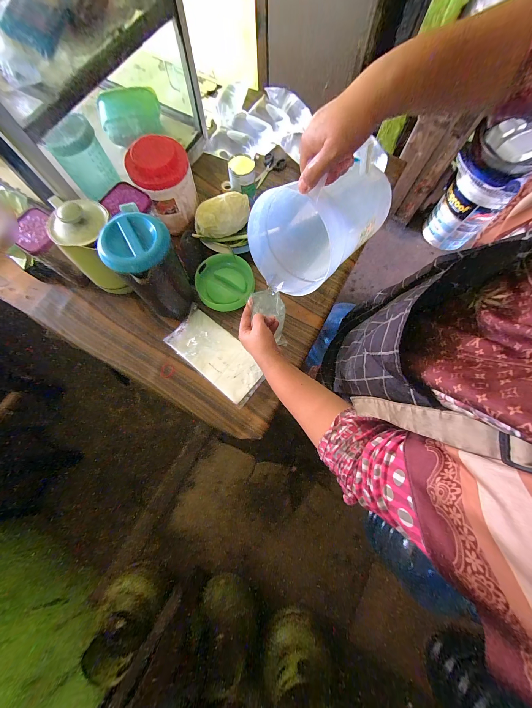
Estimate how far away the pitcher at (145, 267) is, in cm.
54.0
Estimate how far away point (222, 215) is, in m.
0.607
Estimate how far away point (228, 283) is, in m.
0.626
